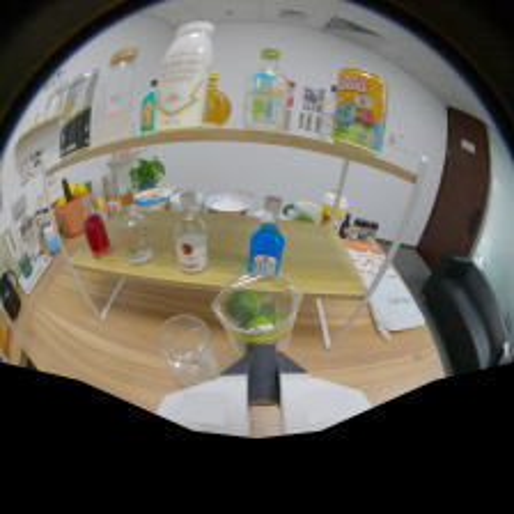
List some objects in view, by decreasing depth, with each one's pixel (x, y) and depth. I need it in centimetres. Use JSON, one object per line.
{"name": "green potted plant", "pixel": [148, 173], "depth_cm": 117.8}
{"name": "clear drinking glass", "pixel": [184, 340], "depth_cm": 25.1}
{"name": "clear glass bottle", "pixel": [216, 111], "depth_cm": 22.0}
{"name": "clear glass bottle", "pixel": [267, 244], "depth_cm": 21.9}
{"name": "red liquid bottle", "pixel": [95, 230], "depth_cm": 21.8}
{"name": "clear glass bottle", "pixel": [134, 235], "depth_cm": 21.6}
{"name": "clear glass bottle", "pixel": [189, 232], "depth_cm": 20.8}
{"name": "clear glass bottle", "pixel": [267, 90], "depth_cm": 12.5}

